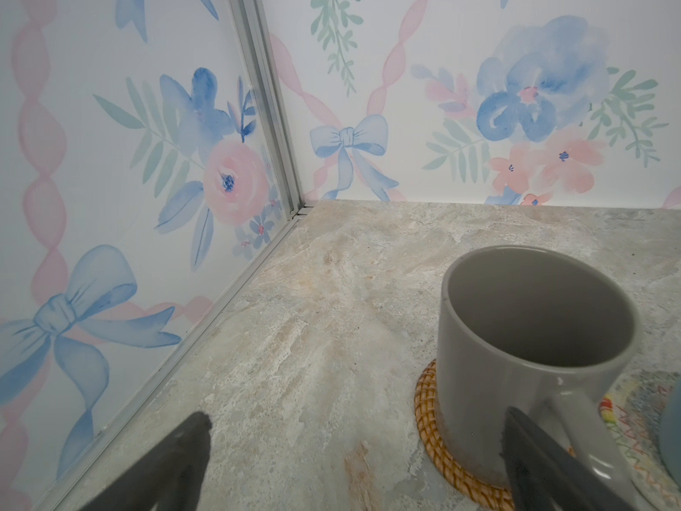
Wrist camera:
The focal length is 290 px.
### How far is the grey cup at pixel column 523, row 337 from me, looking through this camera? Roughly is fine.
Approximately 0.18m.

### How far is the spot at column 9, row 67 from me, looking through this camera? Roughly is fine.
Approximately 0.23m.

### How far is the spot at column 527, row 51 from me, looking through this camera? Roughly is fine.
Approximately 0.37m.

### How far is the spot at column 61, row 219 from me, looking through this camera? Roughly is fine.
Approximately 0.26m.

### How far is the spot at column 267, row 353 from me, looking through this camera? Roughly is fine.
Approximately 0.28m.

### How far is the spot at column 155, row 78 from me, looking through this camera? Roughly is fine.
Approximately 0.33m.

